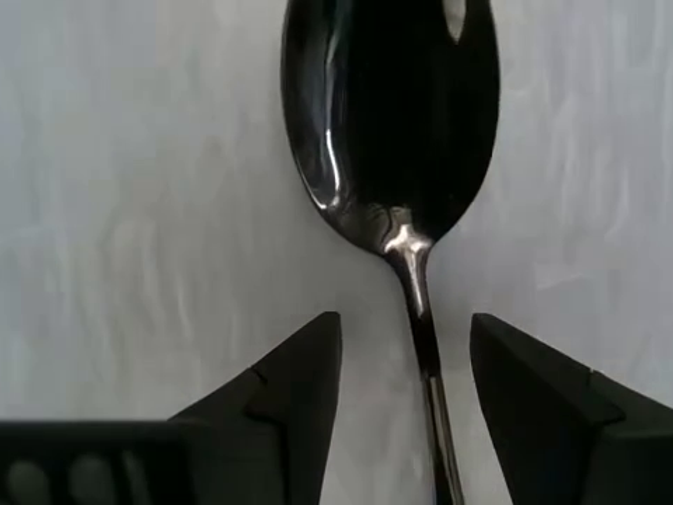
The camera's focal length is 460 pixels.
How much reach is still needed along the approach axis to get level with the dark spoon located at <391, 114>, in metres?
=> Approximately 0.006 metres.
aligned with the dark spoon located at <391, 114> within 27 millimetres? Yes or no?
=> No.
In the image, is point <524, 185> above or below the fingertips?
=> Above.
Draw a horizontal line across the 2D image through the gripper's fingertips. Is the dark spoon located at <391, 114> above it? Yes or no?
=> Yes.
